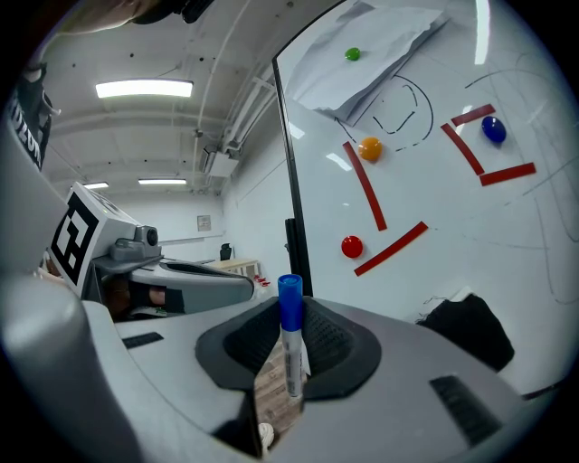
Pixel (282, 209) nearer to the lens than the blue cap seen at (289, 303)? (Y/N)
N

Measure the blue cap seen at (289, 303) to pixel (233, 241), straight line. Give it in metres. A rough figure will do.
~4.07 m

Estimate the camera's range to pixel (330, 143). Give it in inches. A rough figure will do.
~7 in

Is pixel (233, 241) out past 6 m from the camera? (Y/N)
N

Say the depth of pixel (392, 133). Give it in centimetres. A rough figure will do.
~12 cm

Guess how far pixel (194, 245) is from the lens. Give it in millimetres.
~3902 mm

